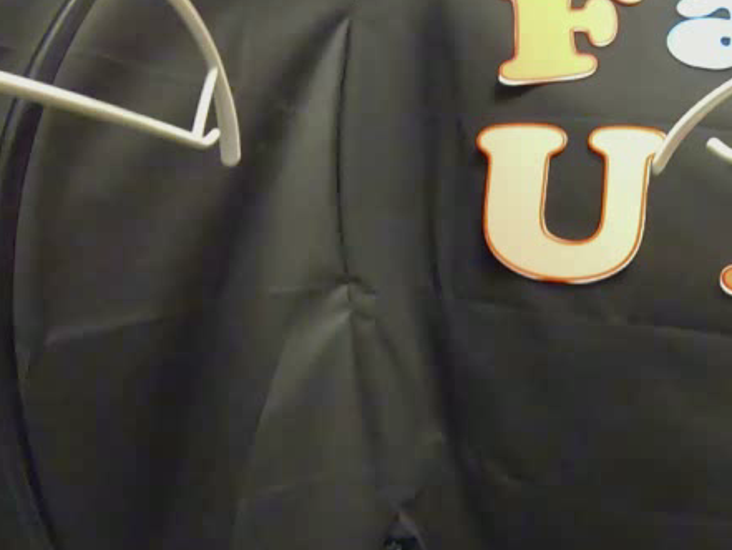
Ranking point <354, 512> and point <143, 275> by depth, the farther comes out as point <354, 512>.
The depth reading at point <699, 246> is 67.9 cm.
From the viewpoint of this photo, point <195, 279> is 73.5 cm away.
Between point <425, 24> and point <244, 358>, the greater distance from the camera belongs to point <425, 24>.
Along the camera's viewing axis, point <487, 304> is 89.3 cm out.
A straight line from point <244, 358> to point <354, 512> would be 42.2 cm long.
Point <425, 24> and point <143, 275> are 75.9 cm apart.
